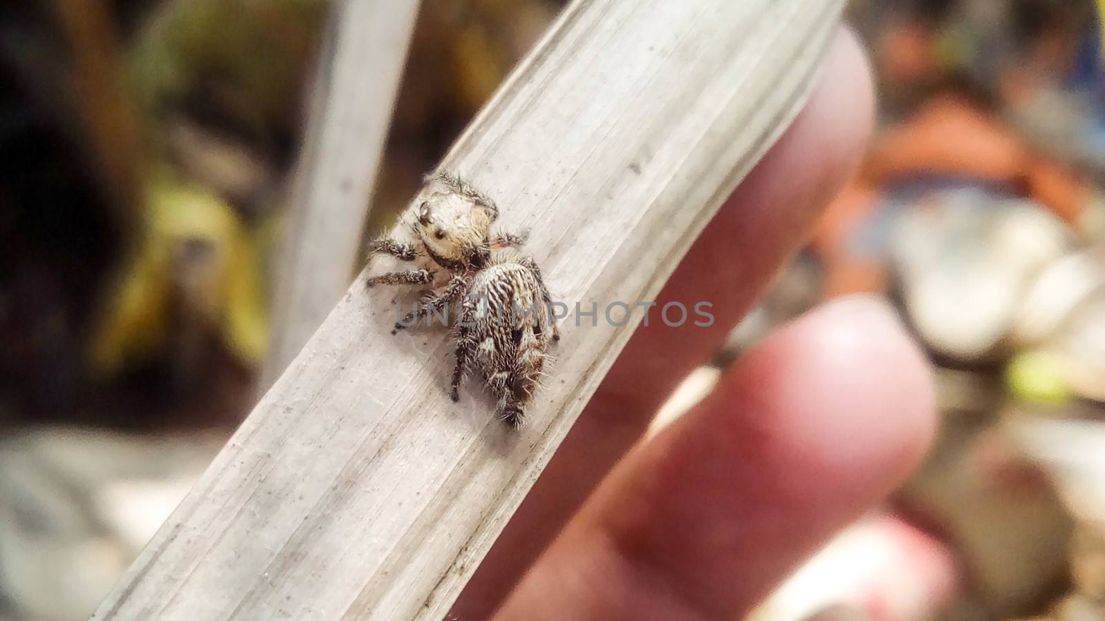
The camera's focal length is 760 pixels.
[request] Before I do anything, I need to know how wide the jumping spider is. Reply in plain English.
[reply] Around 7mm, I'd say.
